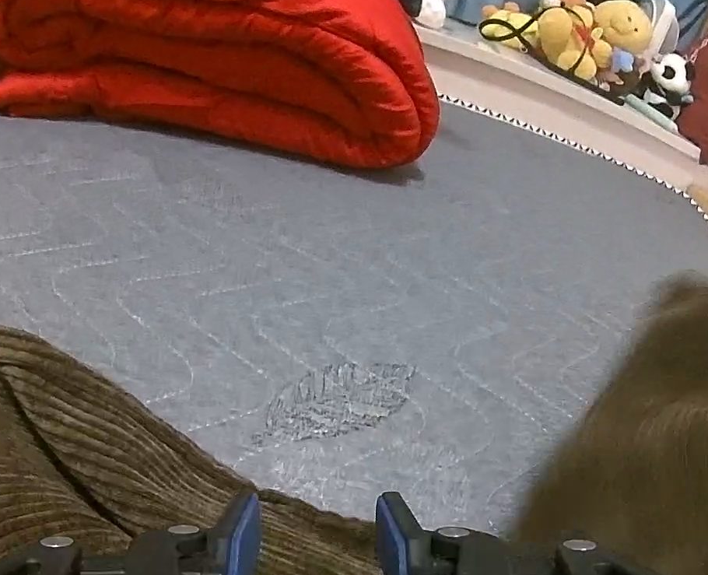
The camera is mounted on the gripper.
[request] What's the range from the camera to the grey mattress located at (x=180, y=233), in m?
[reply] 0.505 m
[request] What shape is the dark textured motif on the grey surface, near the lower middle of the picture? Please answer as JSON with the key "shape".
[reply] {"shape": "leaf"}
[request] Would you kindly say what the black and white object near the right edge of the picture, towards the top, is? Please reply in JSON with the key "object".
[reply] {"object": "panda plush toy"}
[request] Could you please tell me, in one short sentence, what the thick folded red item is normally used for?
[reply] It is normally used to keep someone warm in bed.
